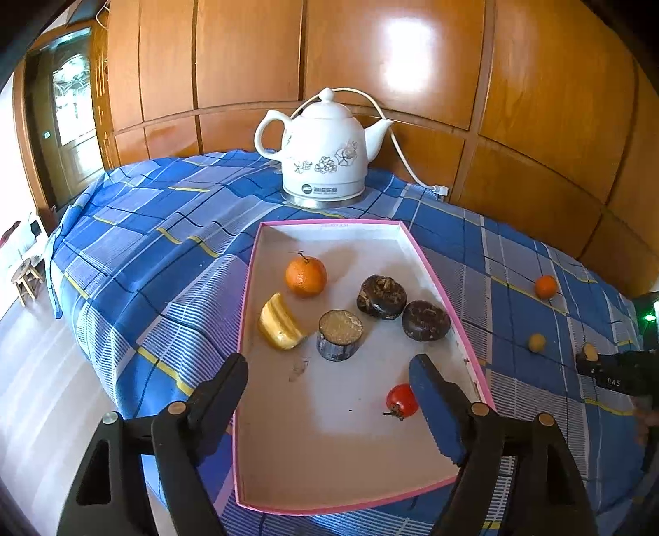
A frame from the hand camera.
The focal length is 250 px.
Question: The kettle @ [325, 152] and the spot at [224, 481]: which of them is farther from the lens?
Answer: kettle @ [325, 152]

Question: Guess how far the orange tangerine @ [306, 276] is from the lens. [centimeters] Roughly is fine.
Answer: 24

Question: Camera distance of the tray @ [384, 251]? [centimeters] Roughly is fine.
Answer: 31

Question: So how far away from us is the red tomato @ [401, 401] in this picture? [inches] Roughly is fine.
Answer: 6

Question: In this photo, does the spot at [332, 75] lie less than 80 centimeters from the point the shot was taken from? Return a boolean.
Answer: True

